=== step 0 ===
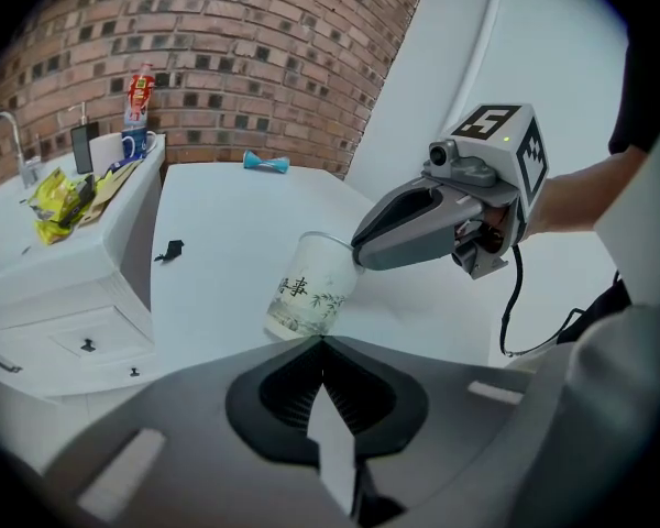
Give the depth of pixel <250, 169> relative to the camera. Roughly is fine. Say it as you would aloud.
Forty-two centimetres
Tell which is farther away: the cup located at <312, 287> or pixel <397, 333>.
Pixel <397, 333>
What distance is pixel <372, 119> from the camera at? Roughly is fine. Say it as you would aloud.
Sixty-five centimetres
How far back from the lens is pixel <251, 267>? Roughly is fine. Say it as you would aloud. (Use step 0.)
Twenty centimetres
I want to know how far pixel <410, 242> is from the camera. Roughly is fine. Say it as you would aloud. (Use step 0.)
Eleven centimetres
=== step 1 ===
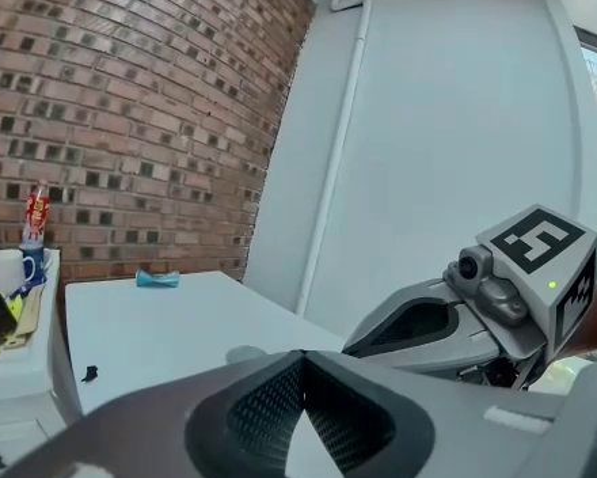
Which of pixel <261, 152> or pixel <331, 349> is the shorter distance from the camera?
Pixel <331, 349>
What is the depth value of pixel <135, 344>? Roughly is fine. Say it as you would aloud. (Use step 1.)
Thirty-three centimetres
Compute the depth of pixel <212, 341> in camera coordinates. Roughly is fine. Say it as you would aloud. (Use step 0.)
Thirteen centimetres
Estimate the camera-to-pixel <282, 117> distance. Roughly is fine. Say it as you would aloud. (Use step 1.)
One hundred three centimetres
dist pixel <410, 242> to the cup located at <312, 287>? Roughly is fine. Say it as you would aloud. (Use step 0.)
Eight centimetres
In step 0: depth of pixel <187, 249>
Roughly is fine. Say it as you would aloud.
Eighteen centimetres
